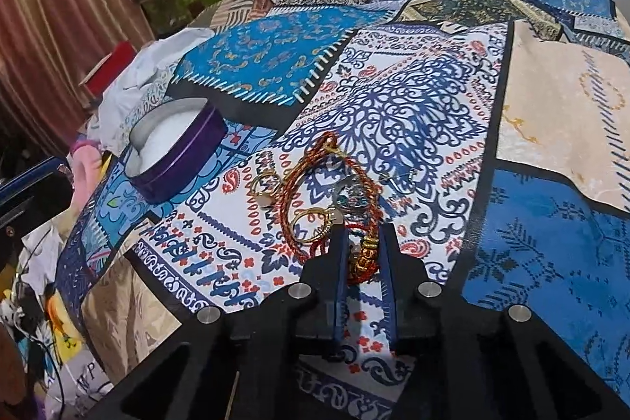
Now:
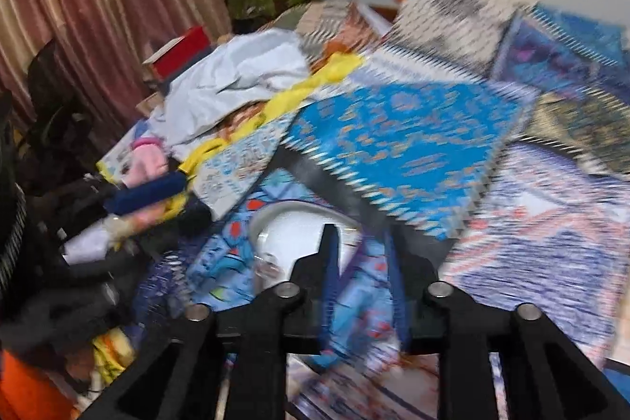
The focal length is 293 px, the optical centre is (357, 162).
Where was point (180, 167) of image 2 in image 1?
[111, 153]
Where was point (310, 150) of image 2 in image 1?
[187, 75]
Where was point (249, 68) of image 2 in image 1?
[167, 63]
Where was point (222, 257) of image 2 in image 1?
[118, 176]
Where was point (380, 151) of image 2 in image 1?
[244, 61]
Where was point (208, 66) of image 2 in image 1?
[132, 69]
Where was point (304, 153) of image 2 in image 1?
[184, 79]
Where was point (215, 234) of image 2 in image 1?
[117, 163]
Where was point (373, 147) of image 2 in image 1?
[238, 60]
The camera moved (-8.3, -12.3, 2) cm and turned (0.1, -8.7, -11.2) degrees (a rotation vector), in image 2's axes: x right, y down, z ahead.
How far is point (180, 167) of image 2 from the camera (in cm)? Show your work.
In image 1: (111, 153)
Lens distortion: too large to triangulate
Depth by eye ~ 53.7 cm
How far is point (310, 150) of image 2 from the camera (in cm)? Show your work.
In image 1: (187, 75)
Lens distortion: too large to triangulate
Depth by eye ~ 30.3 cm
